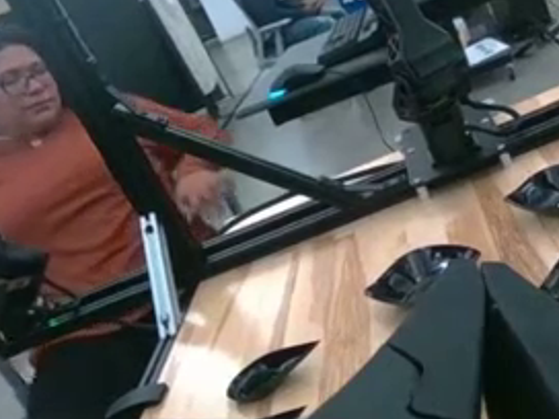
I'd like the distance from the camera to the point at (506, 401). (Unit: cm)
It's about 8 centimeters away.
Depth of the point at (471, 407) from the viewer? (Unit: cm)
Looks like 6 centimeters.
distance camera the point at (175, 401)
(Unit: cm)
About 69 centimeters from the camera.
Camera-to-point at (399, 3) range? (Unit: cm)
Approximately 72 centimeters.
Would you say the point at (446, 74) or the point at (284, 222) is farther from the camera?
The point at (284, 222), by depth.
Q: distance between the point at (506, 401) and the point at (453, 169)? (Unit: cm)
About 76 centimeters.
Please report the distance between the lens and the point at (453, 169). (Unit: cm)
Depth: 81 centimeters.
